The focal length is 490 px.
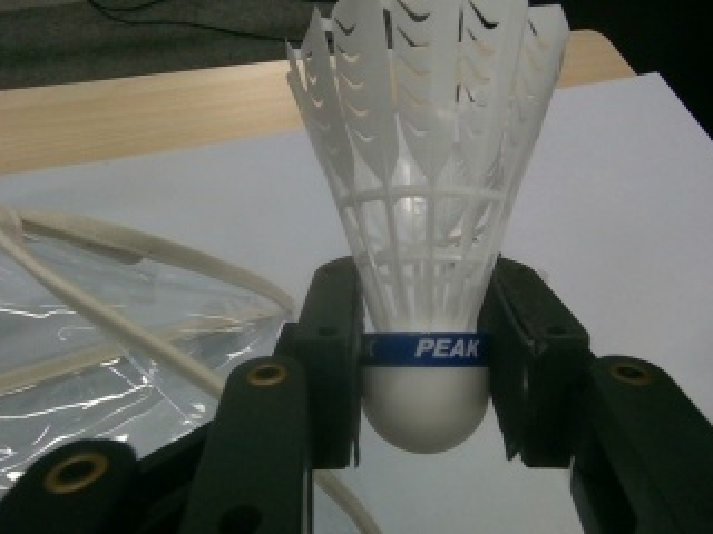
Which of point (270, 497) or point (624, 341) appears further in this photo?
point (624, 341)

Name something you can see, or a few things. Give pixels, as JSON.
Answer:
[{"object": "white shuttlecock", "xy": [426, 256]}]

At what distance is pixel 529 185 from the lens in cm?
43.9

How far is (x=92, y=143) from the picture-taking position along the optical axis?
1.267 feet

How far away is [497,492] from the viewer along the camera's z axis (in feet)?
1.03

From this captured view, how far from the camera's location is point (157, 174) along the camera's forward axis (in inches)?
14.42

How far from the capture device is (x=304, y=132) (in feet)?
1.34

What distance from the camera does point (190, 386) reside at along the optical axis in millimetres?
304

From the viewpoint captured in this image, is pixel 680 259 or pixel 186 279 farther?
pixel 680 259

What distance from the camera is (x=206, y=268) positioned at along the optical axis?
9.36 inches

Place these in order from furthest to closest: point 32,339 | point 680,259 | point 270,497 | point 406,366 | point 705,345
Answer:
point 680,259
point 705,345
point 32,339
point 406,366
point 270,497

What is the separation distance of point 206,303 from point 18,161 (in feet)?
0.61

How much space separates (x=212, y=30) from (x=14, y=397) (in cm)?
127.3

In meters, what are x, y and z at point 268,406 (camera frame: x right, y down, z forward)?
(-0.012, 0.018, 0.065)

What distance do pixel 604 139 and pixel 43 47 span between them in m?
1.28

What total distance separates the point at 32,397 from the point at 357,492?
7.82 inches

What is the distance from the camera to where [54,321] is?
0.30m

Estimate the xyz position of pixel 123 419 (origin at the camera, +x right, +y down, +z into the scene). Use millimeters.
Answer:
(-137, 90, 290)
